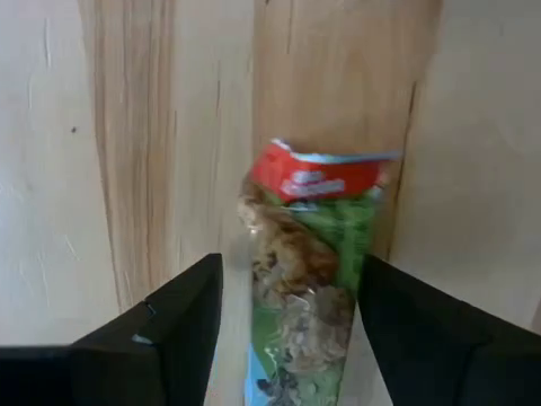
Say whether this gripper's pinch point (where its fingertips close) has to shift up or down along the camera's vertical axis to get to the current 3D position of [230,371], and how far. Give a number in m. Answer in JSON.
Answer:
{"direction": "down", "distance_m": 0.037}

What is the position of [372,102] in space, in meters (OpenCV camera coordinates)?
(0.025, -0.025, 0.090)

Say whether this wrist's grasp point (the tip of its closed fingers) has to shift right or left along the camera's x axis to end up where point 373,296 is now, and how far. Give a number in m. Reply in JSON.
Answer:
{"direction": "right", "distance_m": 0.020}

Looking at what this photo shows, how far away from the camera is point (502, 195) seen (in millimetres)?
97

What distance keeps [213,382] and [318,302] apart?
5.8 cm

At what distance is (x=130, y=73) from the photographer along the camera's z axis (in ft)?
0.296

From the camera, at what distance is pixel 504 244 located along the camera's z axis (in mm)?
102

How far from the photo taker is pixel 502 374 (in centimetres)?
5.2

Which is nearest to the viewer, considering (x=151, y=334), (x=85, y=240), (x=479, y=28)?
(x=151, y=334)

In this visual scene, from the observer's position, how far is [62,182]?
0.102 metres

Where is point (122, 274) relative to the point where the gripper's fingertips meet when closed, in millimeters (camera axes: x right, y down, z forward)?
(-52, 2, 2)

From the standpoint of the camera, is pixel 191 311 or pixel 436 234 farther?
pixel 436 234

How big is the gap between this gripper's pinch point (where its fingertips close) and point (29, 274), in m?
0.083

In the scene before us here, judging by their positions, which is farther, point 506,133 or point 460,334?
point 506,133

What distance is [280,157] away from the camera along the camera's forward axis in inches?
3.60

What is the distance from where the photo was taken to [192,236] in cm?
10.5

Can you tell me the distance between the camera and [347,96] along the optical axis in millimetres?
90

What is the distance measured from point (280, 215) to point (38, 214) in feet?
0.239

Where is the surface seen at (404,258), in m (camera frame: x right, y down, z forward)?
(0.038, 0.016, 0.105)

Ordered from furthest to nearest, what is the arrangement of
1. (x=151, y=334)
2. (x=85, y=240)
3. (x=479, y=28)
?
1. (x=85, y=240)
2. (x=479, y=28)
3. (x=151, y=334)

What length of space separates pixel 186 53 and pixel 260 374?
0.089 m

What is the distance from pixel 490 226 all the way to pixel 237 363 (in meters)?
0.088

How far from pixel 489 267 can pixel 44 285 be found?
0.136 meters

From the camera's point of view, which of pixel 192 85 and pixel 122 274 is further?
pixel 122 274

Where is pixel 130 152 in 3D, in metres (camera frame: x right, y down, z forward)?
(-0.038, -0.014, 0.097)

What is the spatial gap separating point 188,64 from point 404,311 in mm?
76

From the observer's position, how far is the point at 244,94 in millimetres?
91
